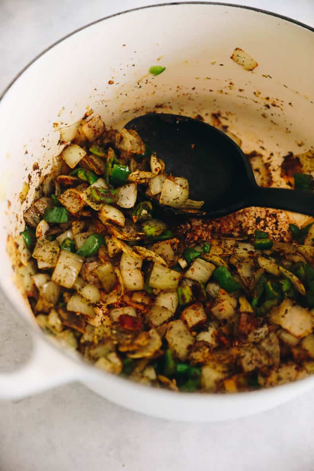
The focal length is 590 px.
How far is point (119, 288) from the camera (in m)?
0.347
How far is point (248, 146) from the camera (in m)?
0.414
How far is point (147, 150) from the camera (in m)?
0.382
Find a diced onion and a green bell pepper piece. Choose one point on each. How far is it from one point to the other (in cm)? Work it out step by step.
Diced onion: at (67, 268), depth ≈ 33.8 cm
Green bell pepper piece: at (259, 290), depth ≈ 33.8 cm
Difference in the image plane ≈ 11.0 cm
Depth difference = 33.8 − 33.8 = 0.0 cm
Straight-line distance = √(difference in the image plane² + depth difference²) = √(11.0² + 0.0²) = 11.0 cm
